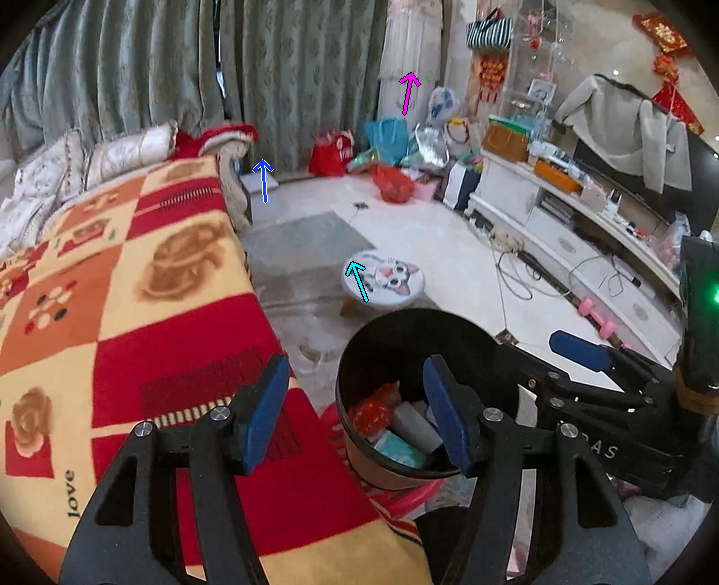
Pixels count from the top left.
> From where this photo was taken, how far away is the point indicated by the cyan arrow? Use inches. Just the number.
35.8
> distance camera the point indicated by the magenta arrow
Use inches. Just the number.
61.4
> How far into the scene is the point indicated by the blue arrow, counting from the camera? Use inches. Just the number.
73.7
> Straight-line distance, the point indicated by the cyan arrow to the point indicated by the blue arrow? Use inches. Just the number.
59.1
